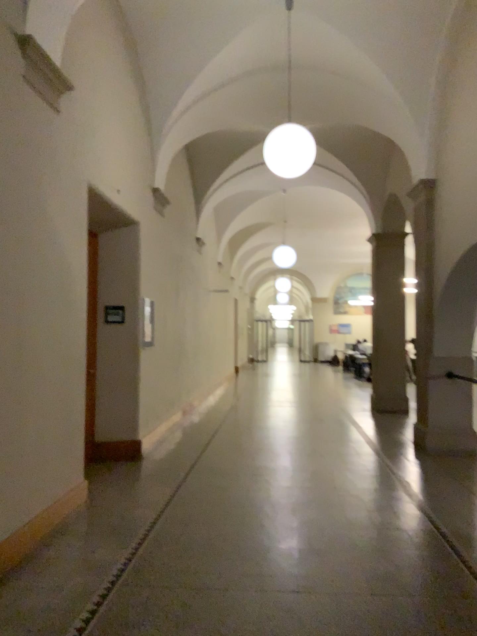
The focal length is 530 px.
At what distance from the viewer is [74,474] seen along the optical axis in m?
4.18

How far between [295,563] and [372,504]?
1302 millimetres

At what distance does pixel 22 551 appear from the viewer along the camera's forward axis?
3182 millimetres

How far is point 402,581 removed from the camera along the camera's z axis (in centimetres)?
299

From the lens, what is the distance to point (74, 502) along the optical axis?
4074 millimetres

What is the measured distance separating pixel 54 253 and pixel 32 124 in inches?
34.9

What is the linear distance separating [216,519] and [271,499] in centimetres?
63

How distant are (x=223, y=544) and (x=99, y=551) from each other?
79cm

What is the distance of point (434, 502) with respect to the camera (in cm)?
435

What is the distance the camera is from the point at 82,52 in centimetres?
453

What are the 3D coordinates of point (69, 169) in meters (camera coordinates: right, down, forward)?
(-1.30, -1.10, 4.13)

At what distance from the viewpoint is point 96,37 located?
495cm

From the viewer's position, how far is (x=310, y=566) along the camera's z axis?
3.17 meters

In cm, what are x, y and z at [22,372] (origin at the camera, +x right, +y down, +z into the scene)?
(-137, 39, 339)

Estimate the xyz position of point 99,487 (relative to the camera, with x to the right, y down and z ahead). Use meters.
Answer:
(-1.22, 1.55, 4.70)

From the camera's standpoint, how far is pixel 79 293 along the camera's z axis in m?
4.43
